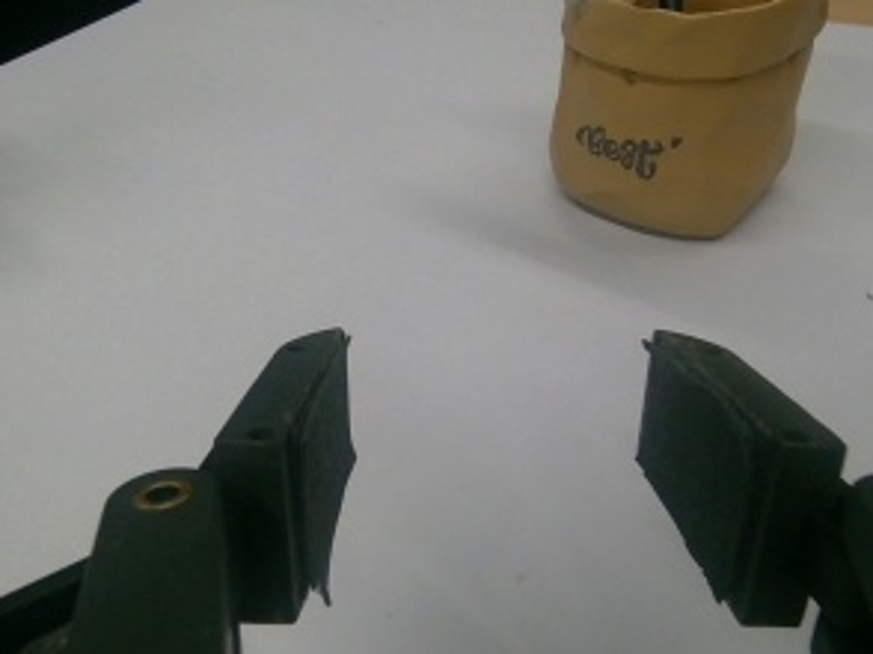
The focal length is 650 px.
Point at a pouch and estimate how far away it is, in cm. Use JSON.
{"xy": [681, 111], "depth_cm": 19.2}
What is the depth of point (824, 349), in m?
0.187
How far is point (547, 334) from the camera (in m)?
0.209
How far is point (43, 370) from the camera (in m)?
0.238
